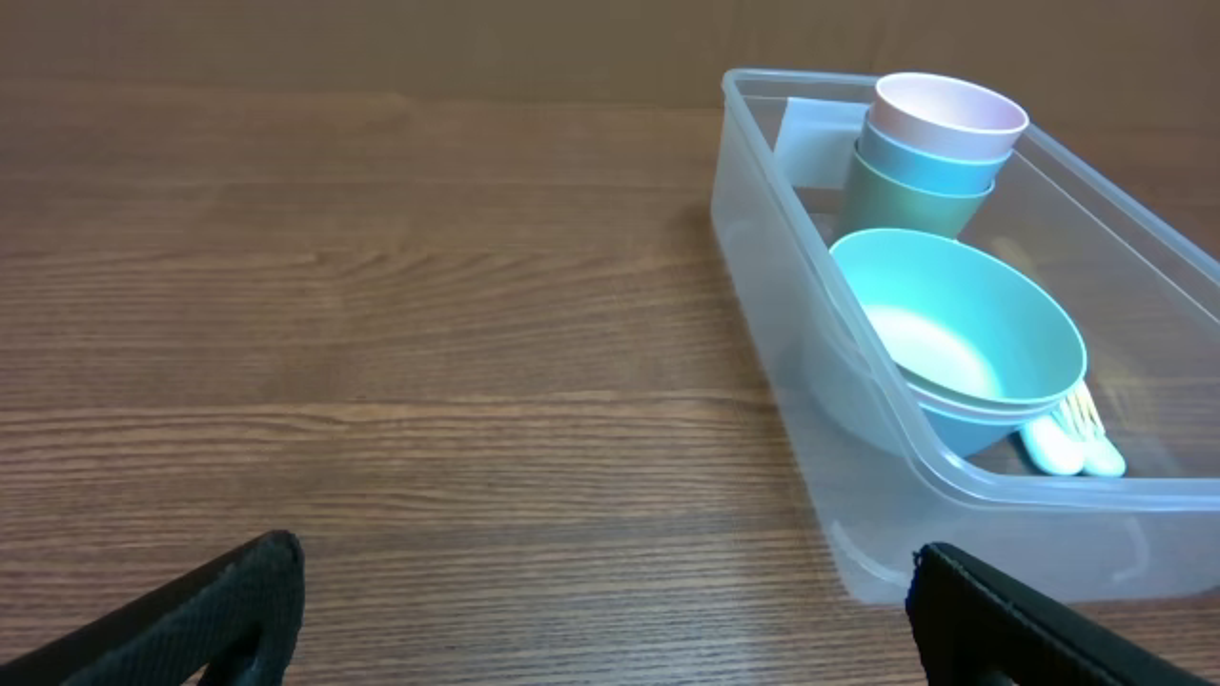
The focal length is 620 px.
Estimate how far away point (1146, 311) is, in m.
0.29
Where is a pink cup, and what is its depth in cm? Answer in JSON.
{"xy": [938, 113], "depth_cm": 32.2}
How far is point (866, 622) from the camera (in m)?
0.24
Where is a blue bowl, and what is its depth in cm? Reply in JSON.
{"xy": [929, 172], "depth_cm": 31.0}
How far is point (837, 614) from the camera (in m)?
0.24
